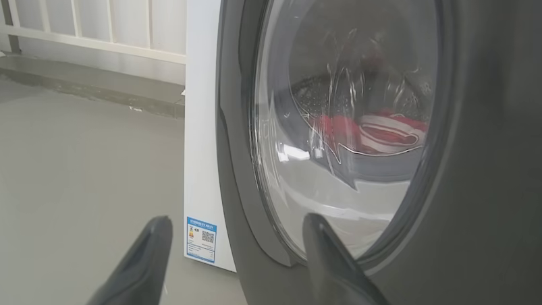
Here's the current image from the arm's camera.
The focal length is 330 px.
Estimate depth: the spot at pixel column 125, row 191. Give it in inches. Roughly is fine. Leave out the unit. 37
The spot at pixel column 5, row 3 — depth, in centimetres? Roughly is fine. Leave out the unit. 150
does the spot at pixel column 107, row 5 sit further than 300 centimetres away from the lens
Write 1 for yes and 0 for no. 0
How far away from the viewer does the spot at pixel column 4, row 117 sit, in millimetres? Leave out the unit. 1306
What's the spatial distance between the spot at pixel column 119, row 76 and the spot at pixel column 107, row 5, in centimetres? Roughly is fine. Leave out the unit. 32
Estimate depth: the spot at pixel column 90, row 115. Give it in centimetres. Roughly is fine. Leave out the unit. 141
